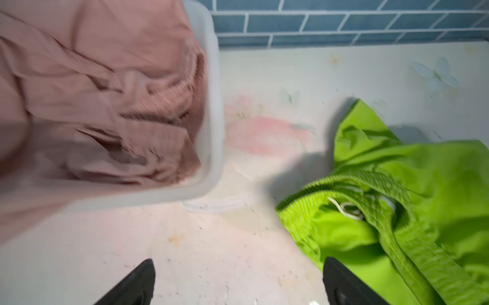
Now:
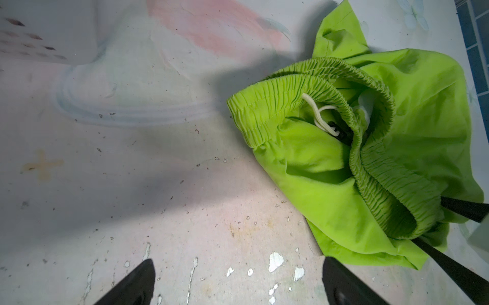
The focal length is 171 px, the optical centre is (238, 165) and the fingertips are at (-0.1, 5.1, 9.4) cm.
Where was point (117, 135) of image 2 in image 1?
[209, 218]
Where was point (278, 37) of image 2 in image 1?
[306, 134]
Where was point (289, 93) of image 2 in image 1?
[318, 201]
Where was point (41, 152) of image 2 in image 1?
[175, 231]
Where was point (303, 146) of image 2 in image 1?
[333, 230]
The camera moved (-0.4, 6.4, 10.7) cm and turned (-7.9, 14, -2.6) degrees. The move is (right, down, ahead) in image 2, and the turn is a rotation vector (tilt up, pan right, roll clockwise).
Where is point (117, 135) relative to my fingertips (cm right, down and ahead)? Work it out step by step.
Match in image 1: (209, 218)
Lens distortion: small, but non-square pixels can throw off triangulation
Estimated depth ≈ 15.9 cm
Right of the camera ≈ -11.1 cm
Down from the camera ≈ -2.7 cm
Offset = (right, down, depth) − fingertips = (-11.1, -2.7, 15.9) − (-0.1, 5.1, 9.4) = (-11.0, -7.8, 6.5) cm
Would closing now pinch that exact spot? no
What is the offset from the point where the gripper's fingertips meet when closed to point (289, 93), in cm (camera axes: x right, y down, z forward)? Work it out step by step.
Match in image 1: (318, 201)
Lens distortion: small, but non-square pixels can throw off triangulation
Estimated depth ≈ 16.7 cm
Right of the camera ≈ 5.0 cm
Down from the camera ≈ -6.6 cm
Offset = (right, down, depth) − fingertips = (5.0, -6.6, 16.7) − (-0.1, 5.1, 9.4) = (5.1, -11.7, 7.3) cm
Would closing now pinch that exact spot? no
